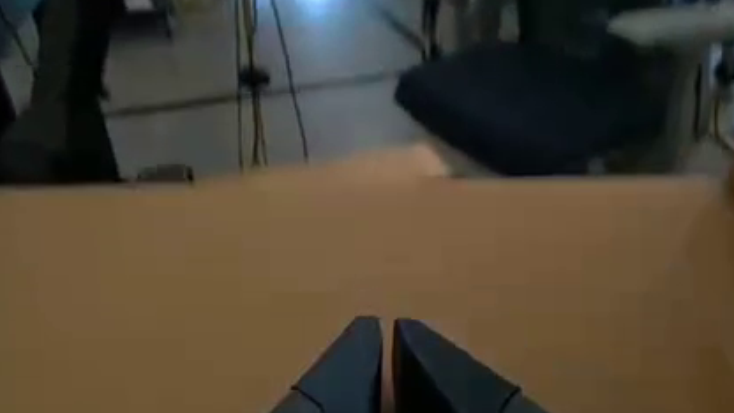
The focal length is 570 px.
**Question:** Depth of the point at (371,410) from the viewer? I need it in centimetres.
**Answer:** That's 6.9 centimetres.

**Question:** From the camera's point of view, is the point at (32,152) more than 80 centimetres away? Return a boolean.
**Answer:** false

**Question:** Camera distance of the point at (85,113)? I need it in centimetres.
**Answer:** The depth is 46.9 centimetres.

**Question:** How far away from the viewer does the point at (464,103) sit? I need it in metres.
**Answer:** 1.299 metres, roughly.

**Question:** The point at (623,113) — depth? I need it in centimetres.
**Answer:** About 125.1 centimetres from the camera.

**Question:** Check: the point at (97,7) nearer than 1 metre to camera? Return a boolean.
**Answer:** true

